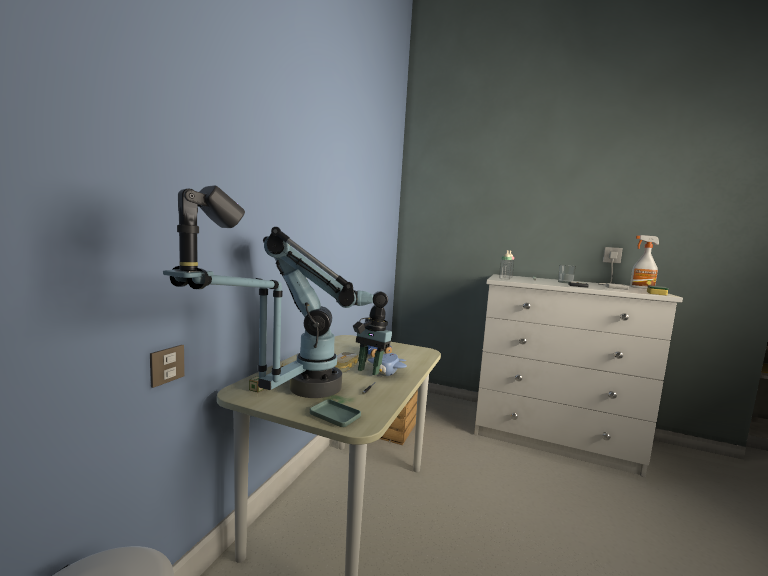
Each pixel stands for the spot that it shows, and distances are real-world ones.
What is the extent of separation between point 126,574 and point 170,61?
1.054 m

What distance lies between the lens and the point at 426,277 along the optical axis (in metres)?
2.339

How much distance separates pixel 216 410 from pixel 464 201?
178.6 cm

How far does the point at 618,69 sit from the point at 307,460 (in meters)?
2.504

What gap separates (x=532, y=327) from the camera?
5.600 ft

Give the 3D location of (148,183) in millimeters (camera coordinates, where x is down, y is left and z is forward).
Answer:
(-236, 531, 786)

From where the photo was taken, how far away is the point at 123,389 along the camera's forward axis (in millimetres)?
782

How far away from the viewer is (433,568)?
1.096 metres

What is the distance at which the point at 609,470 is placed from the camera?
165.0 cm

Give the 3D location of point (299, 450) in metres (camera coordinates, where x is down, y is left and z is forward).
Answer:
(0.697, 0.363, 1.496)

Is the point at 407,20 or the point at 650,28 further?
the point at 407,20

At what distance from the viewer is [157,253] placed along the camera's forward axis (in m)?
0.822

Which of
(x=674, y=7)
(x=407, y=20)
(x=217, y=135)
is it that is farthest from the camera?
(x=407, y=20)

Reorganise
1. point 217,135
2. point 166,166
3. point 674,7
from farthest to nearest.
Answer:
point 674,7, point 217,135, point 166,166

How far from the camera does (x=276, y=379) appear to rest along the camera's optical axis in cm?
89.2

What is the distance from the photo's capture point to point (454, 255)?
225.6cm

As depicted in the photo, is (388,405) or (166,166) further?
(388,405)

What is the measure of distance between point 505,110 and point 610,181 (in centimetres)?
71.7

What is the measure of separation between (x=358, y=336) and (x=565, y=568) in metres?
1.009

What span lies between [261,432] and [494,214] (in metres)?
1.729

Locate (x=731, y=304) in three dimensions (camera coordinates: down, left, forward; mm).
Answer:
(84, -1766, 1772)

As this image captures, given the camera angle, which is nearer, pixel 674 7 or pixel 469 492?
pixel 469 492

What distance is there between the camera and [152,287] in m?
0.820
